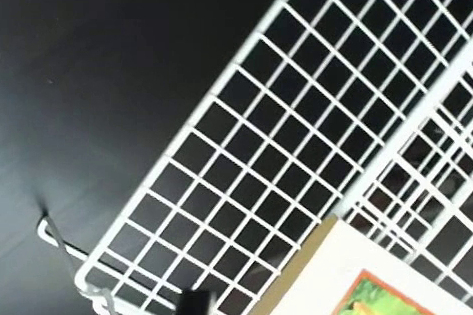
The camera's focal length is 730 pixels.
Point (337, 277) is 38.9cm above the table.
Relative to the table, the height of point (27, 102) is 0.0cm.
